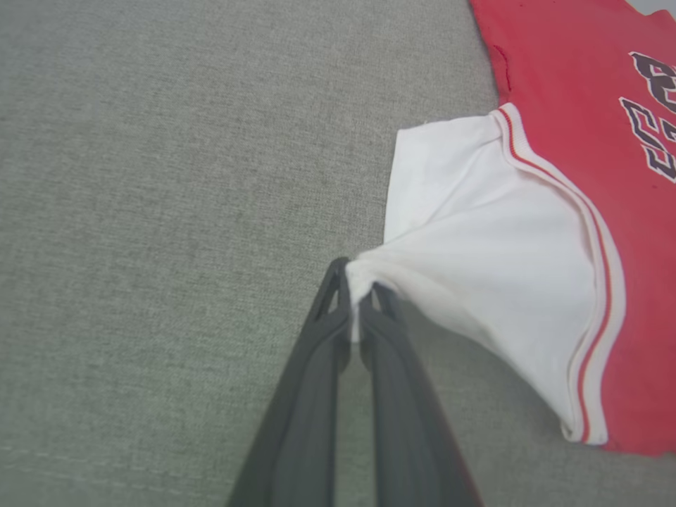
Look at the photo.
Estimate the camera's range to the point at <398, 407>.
The distance between the lens and the point at <398, 407> is 6.2 cm.

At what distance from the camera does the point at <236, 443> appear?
In camera coordinates, the point at <236, 443> has a depth of 12.1 cm.

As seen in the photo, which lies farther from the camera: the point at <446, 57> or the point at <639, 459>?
Between the point at <639, 459> and the point at <446, 57>, the one that lies farther from the camera is the point at <446, 57>.

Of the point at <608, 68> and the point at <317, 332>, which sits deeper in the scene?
Depth comparison of the point at <608, 68> and the point at <317, 332>: the farther is the point at <608, 68>.

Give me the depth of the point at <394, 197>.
From the viewpoint of this photo, the point at <394, 197> is 16.0 cm away.

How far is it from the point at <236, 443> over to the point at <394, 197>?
A string stretched from the point at <236, 443> to the point at <394, 197> would measure 11.7 cm.

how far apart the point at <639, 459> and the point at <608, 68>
Measured point to point, the point at <639, 459> and the point at <608, 68> are 26.1 cm apart.

